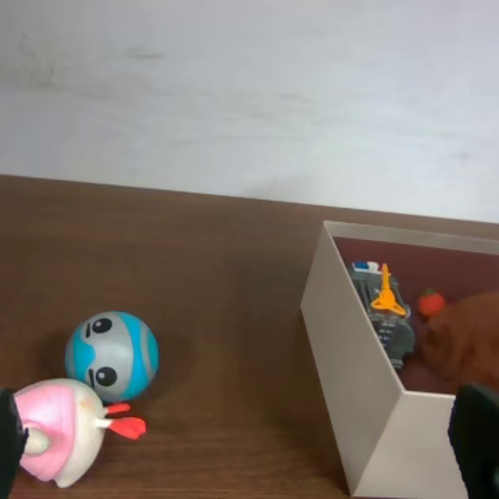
Q1. Someone who gets it wrong says the blue toy near (111, 355) is on which side of the gripper in the camera view, left or right?
A1. right

Q2. Dragging the blue toy near (111, 355) to the left in the image: toward the centre or away from the centre?
A2. away from the centre

